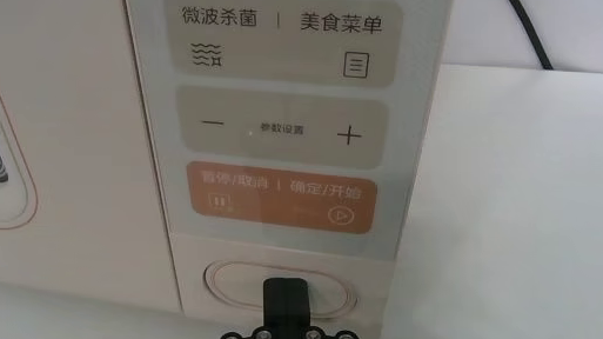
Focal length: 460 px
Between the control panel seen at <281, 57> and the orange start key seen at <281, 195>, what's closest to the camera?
control panel

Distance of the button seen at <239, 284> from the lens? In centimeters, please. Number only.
17.4

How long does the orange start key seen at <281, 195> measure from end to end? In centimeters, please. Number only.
5.9

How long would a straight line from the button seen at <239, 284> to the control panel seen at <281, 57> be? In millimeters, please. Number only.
95

